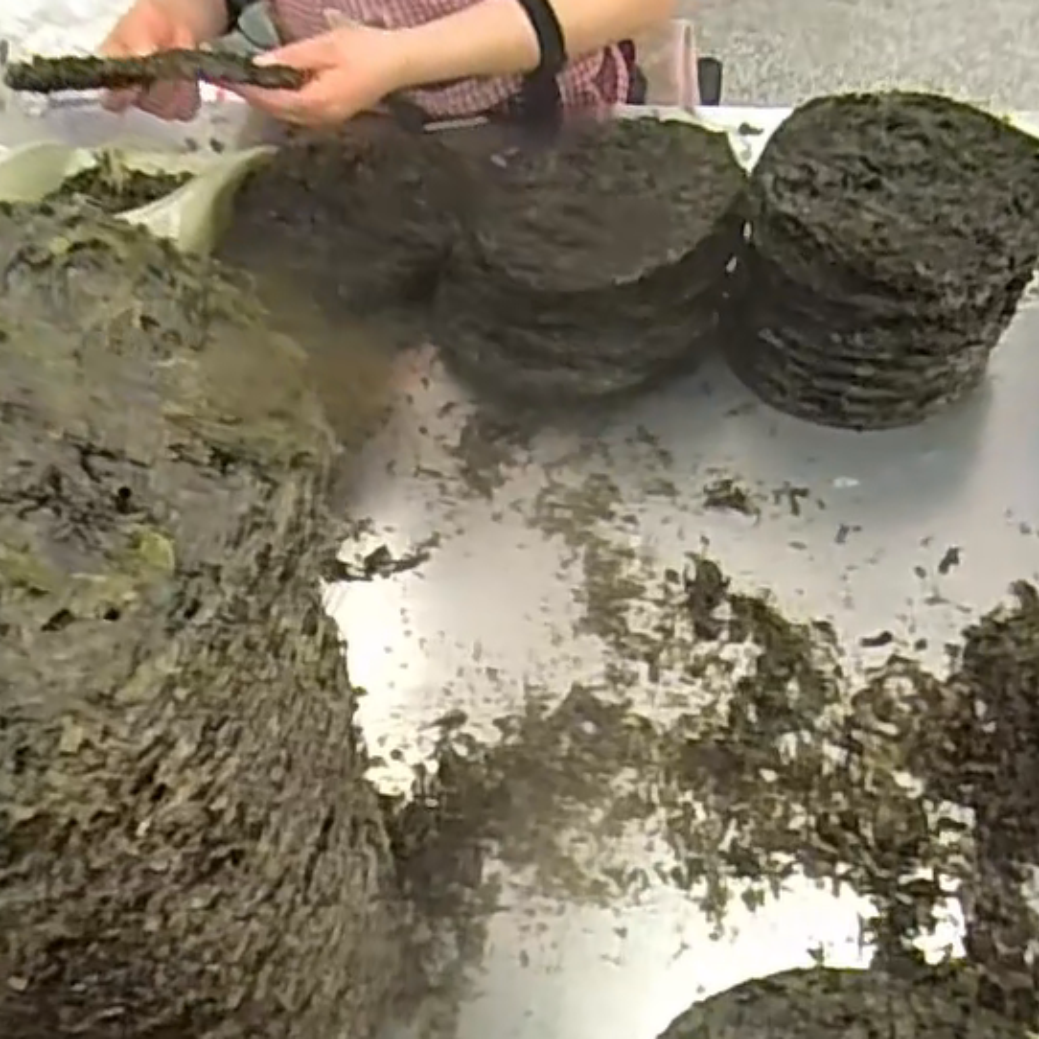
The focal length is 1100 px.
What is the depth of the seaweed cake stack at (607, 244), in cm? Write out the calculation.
Opposite edges: (446, 263), (731, 263)
Physical size ≈ 21.6 cm
Size in the image = 731 − 446 = 285 px
Distance from the camera = focal length × physical size ÷ size in the image = 1100 × 21.6 ÷ 285 = 83.4 cm
